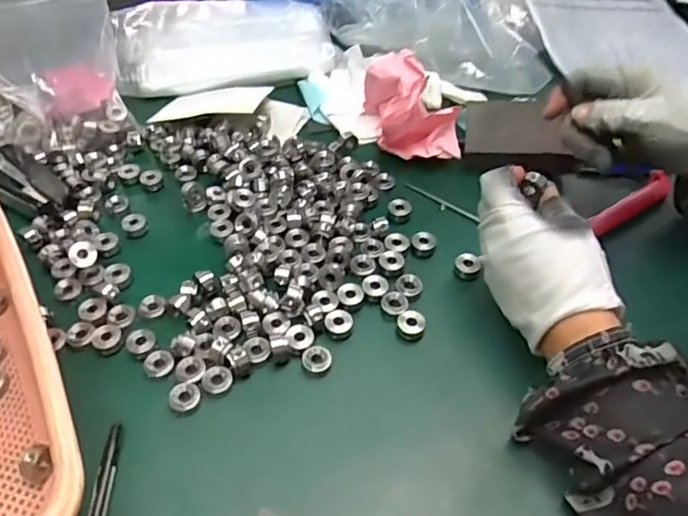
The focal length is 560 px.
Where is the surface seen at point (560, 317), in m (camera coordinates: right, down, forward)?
(0.127, 0.035, 0.331)

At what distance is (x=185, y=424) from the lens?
0.349 meters

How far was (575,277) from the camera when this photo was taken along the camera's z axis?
0.330 meters

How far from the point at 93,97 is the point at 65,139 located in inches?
1.85

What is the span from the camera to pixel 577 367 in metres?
0.314

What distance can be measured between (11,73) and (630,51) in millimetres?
654

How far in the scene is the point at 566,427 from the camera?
31.8 centimetres

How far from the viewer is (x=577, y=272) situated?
0.330 metres

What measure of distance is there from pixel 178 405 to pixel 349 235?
18.6 cm

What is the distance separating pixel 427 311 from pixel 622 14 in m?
0.508

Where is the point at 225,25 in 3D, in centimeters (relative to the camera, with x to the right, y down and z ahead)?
(-12.9, -25.3, 60.2)

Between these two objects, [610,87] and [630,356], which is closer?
[630,356]

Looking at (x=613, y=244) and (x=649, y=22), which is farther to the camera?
(x=649, y=22)

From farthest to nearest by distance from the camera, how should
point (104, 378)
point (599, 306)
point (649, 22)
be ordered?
point (649, 22) → point (104, 378) → point (599, 306)

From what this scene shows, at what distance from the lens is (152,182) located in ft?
1.608

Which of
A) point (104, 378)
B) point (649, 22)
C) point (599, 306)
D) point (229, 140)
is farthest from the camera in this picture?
point (649, 22)

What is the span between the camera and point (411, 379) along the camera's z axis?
1.238ft

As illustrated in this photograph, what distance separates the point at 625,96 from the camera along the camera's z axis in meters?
0.385

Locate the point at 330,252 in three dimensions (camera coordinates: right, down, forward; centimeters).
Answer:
(-1.1, -0.4, 43.3)

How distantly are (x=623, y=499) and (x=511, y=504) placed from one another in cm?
5.9

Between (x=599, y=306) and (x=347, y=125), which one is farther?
(x=347, y=125)

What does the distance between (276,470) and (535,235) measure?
0.211 m

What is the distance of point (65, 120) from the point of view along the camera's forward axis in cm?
51.1
